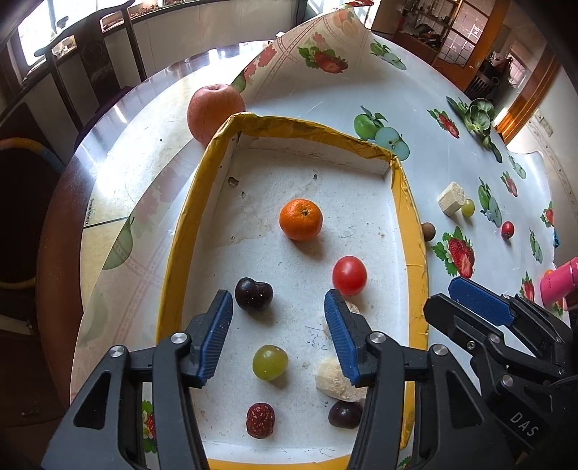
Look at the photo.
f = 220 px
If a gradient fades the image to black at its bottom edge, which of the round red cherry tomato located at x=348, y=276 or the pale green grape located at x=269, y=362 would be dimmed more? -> the pale green grape
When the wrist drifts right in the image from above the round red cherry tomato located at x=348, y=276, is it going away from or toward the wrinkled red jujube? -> away from
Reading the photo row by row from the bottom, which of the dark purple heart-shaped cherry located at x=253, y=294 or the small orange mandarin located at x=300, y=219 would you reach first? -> the dark purple heart-shaped cherry
